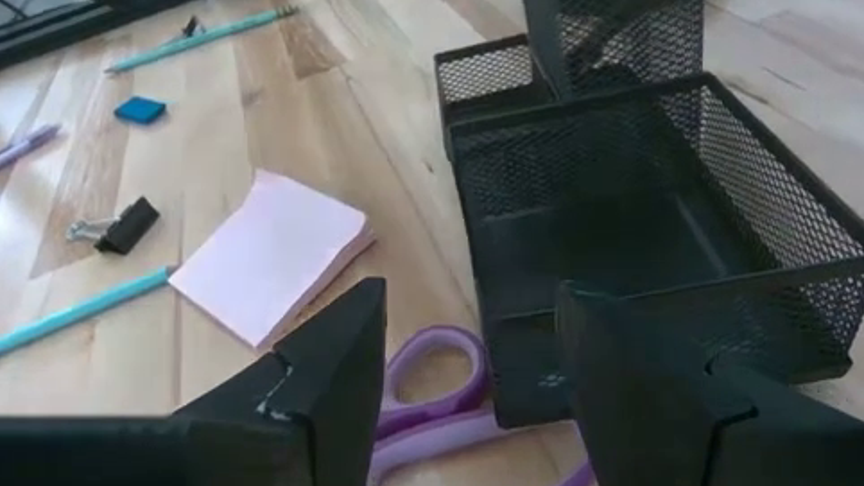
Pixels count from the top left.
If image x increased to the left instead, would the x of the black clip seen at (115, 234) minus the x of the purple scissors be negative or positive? Positive
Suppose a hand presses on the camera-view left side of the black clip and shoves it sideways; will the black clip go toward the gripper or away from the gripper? Toward the gripper
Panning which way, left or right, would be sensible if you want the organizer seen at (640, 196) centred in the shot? Right
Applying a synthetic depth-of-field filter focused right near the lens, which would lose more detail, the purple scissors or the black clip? The black clip
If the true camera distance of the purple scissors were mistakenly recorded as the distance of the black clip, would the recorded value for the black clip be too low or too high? Too low
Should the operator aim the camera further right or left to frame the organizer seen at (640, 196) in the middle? Right
